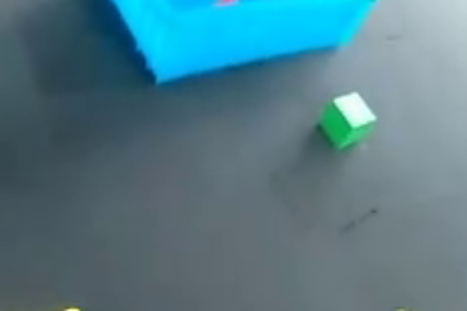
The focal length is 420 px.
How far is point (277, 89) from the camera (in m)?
0.359
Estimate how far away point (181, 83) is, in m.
0.334
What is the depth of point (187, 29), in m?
0.288
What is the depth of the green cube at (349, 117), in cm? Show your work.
Physical size ≈ 4.5 cm
Edge pixels: (323, 135), (368, 105)
Apparent size = √((368 − 323)² + (135 − 105)²) = 54 px
Depth = focal length × physical size / apparent size = 420 × 4.5 / 54 = 35.0 cm
